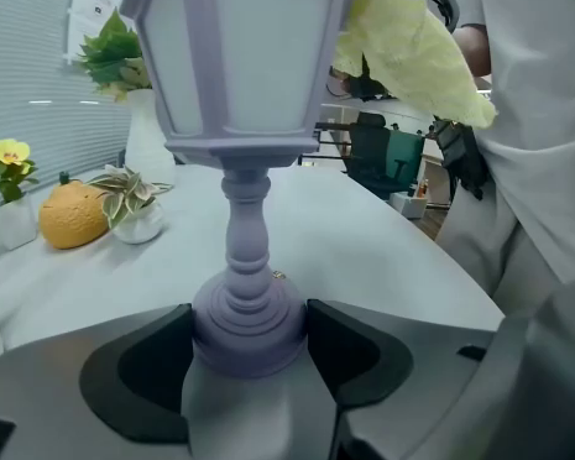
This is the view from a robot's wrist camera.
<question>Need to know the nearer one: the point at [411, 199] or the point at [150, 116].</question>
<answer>The point at [150, 116]</answer>
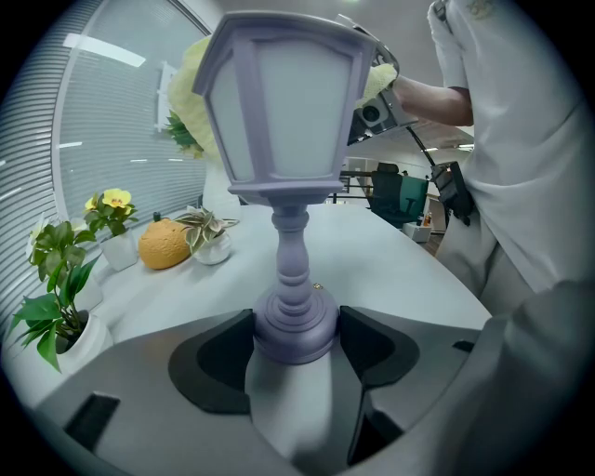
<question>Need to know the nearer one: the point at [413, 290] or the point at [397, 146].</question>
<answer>The point at [413, 290]</answer>
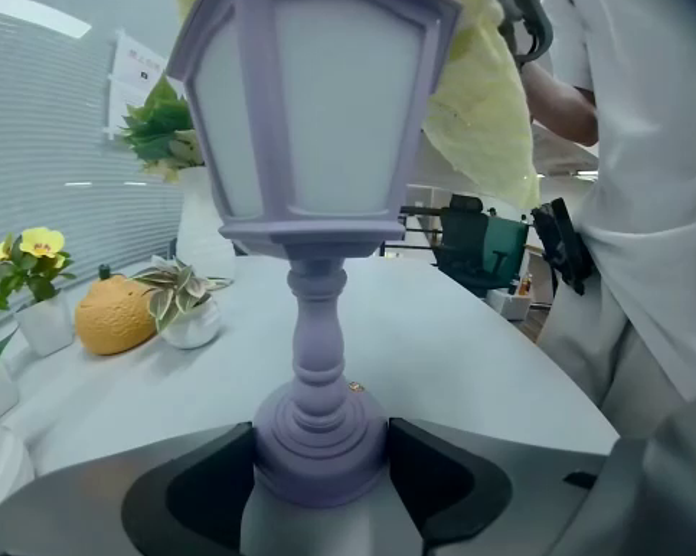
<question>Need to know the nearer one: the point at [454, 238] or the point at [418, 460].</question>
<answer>The point at [418, 460]</answer>
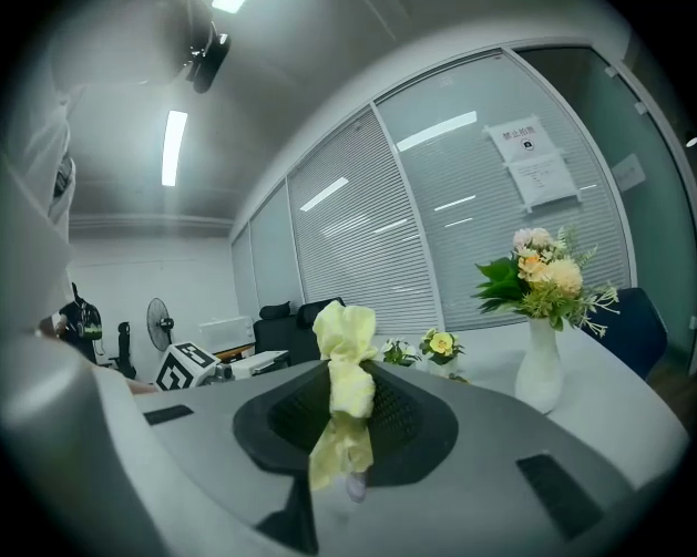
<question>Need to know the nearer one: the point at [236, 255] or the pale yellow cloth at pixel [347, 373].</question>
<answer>The pale yellow cloth at pixel [347, 373]</answer>
